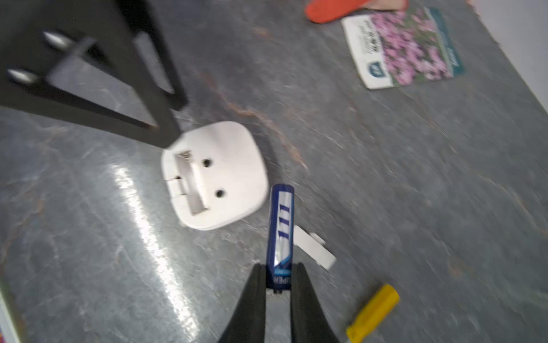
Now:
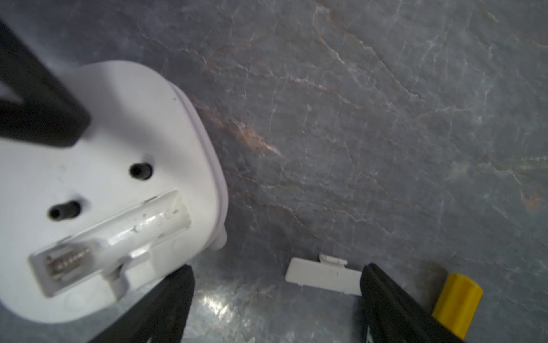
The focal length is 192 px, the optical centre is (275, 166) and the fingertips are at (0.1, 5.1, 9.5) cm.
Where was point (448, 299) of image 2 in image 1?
[376, 296]
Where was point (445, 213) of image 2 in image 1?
[393, 248]
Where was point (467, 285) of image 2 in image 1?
[390, 290]
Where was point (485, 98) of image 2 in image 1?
[436, 192]
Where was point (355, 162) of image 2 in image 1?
[346, 192]
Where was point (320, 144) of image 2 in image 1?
[330, 174]
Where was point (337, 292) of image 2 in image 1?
[313, 260]
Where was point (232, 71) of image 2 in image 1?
[298, 121]
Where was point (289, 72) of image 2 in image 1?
[326, 132]
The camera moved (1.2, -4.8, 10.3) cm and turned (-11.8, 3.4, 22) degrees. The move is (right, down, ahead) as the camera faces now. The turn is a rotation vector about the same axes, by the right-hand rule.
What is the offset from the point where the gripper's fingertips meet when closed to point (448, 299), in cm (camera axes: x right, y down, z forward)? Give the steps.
Same point in image 1: (376, 296)
Lens distortion: small
Without the rotation = (376, 296) rotated by (11.8, -3.4, -22) degrees = (383, 205)
Shift in y = 205 - 299 = -94 px
Pixels from centre = 205 - 166 = 39 px
Depth = (focal length × move down - pixels from centre × move ahead) / shift = (192 × (-4.8) - 39 × 10.3) / (-94) = (-921.6 - 401.7) / (-94) = -1323.3 / (-94) = 14.1 cm
Right of the camera ≈ 12.8 cm
Down from the camera ≈ 9.1 cm
Offset = (right, down, depth) - fingertips = (12.8, 9.1, 14.1) - (0.1, 5.1, 9.5) = (12.7, 4.0, 4.6) cm
Is that point where the fingertips would close? no
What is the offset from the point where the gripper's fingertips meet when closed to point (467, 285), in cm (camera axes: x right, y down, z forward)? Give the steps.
Same point in image 1: (390, 290)
Lens distortion: small
Without the rotation = (390, 290) rotated by (11.8, -3.4, -22) degrees = (394, 195)
Shift in y = 195 - 285 = -90 px
Pixels from centre = 195 - 166 = 29 px
Depth = (focal length × move down - pixels from centre × move ahead) / shift = (192 × (-4.8) - 29 × 10.3) / (-90) = (-921.6 - 298.7) / (-90) = -1220.3 / (-90) = 13.6 cm
Right of the camera ≈ 13.6 cm
Down from the camera ≈ 7.9 cm
Offset = (right, down, depth) - fingertips = (13.6, 7.9, 13.6) - (0.1, 5.1, 9.5) = (13.5, 2.8, 4.1) cm
Is that point where the fingertips would close? no
